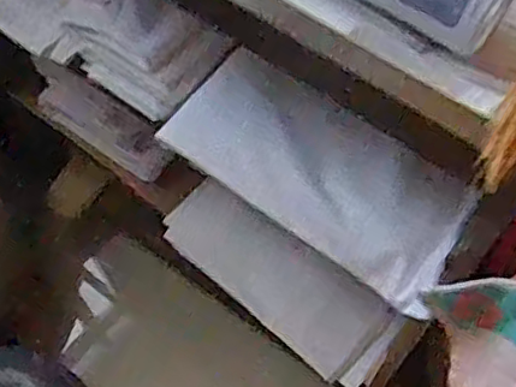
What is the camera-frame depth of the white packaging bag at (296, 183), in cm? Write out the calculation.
Edge pixels: (195, 90), (443, 268)
True size across the line of sight ~ 29.8 cm
Apparent size = sqrt((443 - 195)**2 + (268 - 90)**2) = 305 px
Focal length ~ 700 px
Depth = focal length * true size / apparent size = 700 * 29.8 / 305 = 68.4 cm
